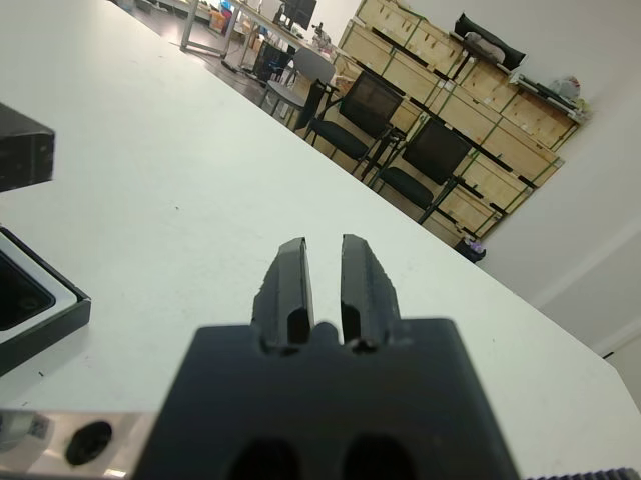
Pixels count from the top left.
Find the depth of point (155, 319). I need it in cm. 19.0 centimetres.
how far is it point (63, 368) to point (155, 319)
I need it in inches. 2.0 inches.
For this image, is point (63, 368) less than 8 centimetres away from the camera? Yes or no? No.
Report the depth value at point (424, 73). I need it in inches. 107.0 inches.
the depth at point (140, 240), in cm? 22.9 centimetres.
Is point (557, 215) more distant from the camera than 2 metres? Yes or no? Yes.
